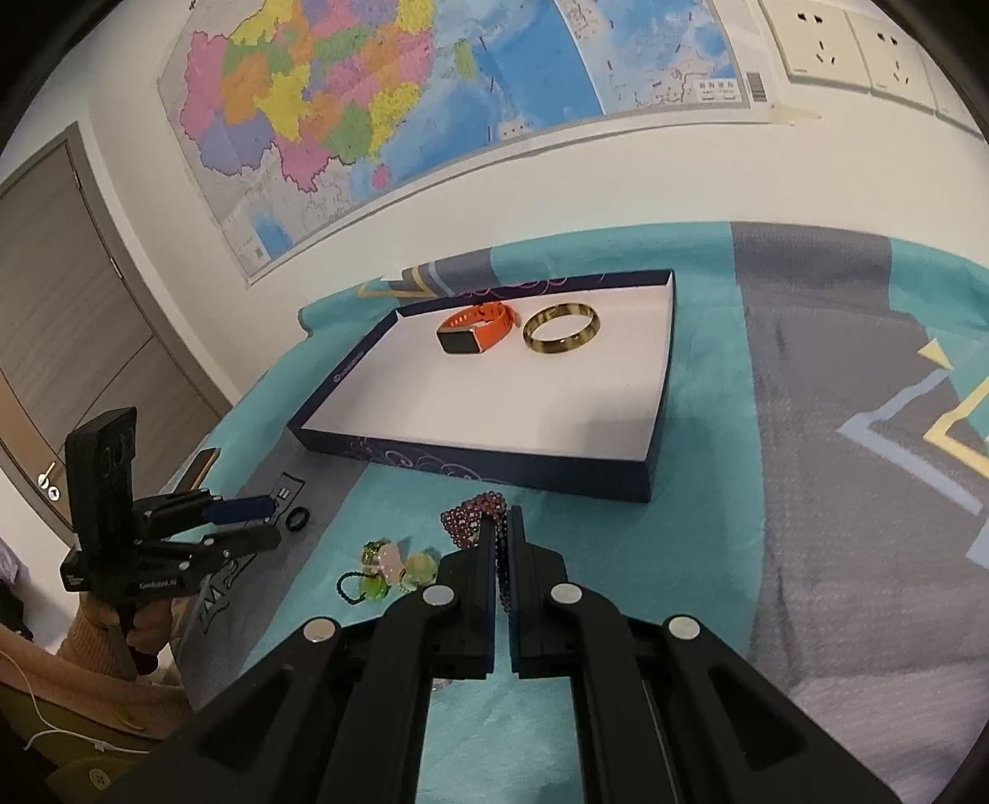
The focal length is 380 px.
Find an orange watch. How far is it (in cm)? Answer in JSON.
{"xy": [471, 330], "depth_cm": 30.0}
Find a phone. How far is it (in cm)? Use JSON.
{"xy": [207, 456], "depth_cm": 40.7}
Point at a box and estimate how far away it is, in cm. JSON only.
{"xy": [575, 422], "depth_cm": 22.1}
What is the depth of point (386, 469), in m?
0.26
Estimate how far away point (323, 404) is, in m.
0.33
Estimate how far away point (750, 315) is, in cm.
22.2
